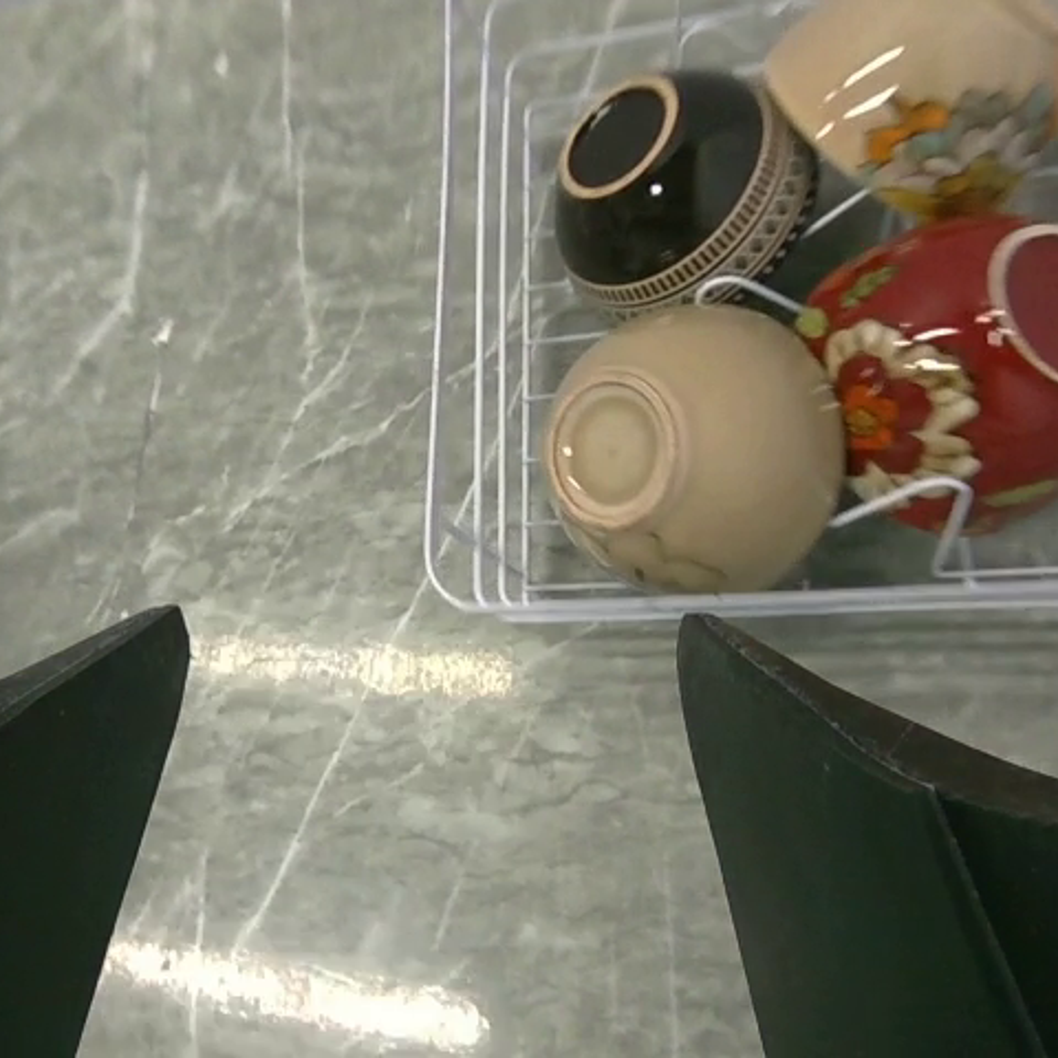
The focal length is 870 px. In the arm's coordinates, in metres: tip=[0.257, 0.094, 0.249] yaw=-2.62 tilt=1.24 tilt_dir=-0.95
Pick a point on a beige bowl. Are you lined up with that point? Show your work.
Beige bowl: at (693, 441)
Where the gripper would land if lowered vertically: (607, 754)
Gap right in the image ~ 0.047 m
Gap up in the image ~ 0.086 m
Image right, in the arm's axes = (cos(yaw), sin(yaw)) = (cos(-2.62), sin(-2.62)) = (-0.867, -0.498)
Image up, in the arm's axes = (-sin(yaw), cos(yaw)) = (0.498, -0.867)
Move = gap right * image right + gap up * image up = 0.047 * (-0.867, -0.498) + 0.086 * (0.498, -0.867) = (0.002, -0.098) m
New position = tip + move = (0.257, 0.094) + (0.002, -0.098) = (0.259, -0.004) m
Length of the move = sqrt(0.002**2 + (-0.098)**2) = 0.098 m
Lined up (within 0.02 m)? 0.098 >= 0.02, so no
